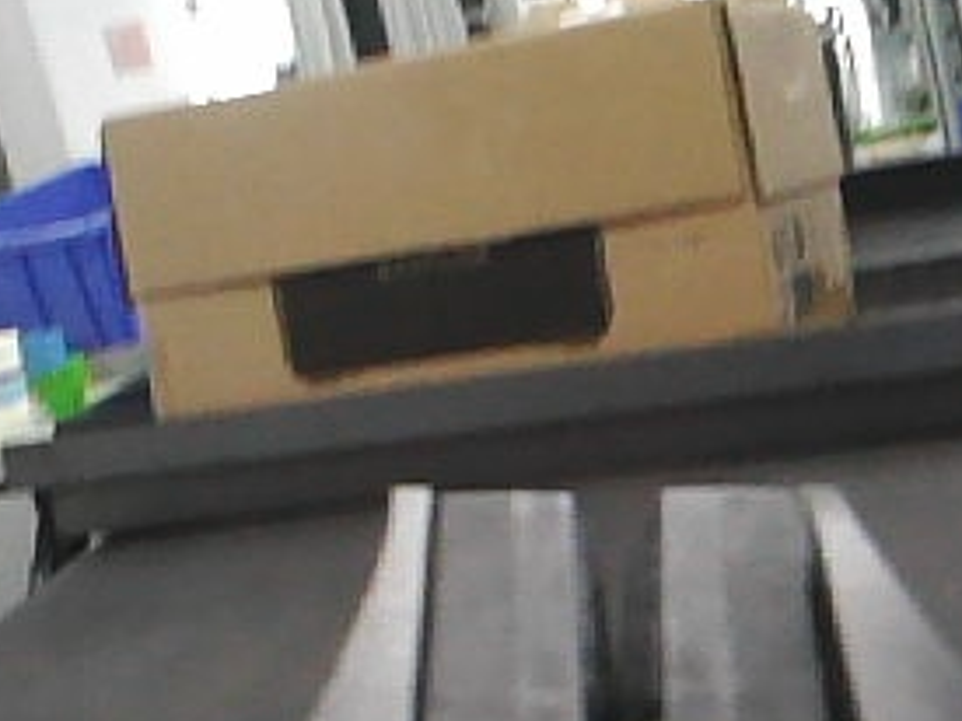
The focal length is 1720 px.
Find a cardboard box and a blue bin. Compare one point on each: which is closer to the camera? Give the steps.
Cardboard box: pixel (620, 183), depth: about 112.3 cm
Blue bin: pixel (29, 257), depth: about 189.0 cm
Compare the depths: 112.3 < 189.0
Closer: cardboard box
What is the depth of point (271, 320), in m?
1.21
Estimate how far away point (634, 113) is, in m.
1.11
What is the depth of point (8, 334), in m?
1.86
